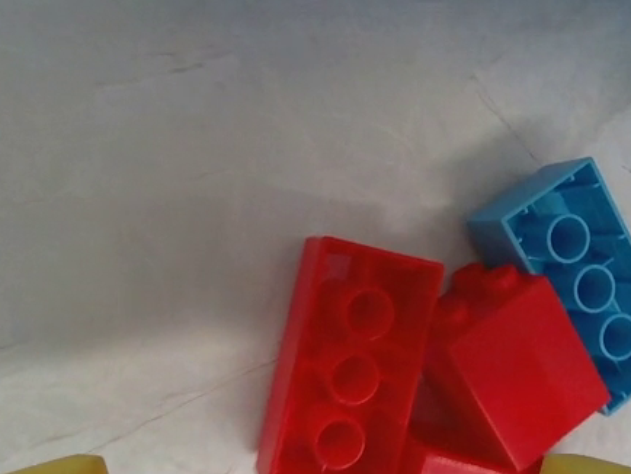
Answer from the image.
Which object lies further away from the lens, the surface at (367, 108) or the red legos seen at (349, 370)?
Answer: the surface at (367, 108)
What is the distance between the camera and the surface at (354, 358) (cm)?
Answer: 13.6 centimeters
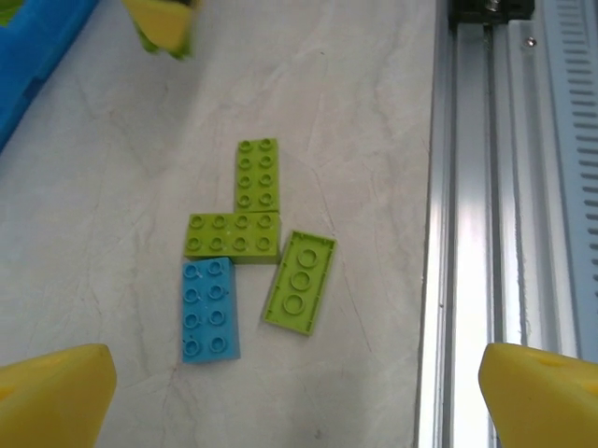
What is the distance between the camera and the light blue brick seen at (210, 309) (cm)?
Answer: 23.0 centimeters
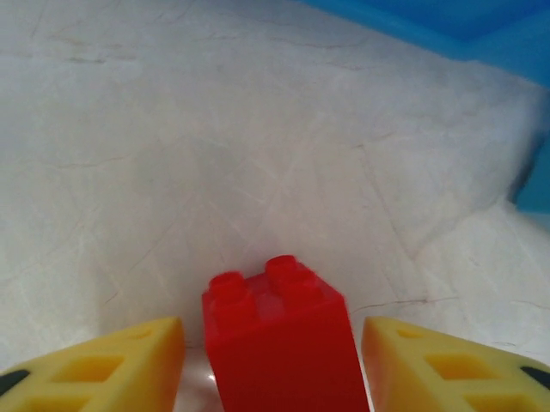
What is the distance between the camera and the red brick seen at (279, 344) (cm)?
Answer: 7.2 centimeters
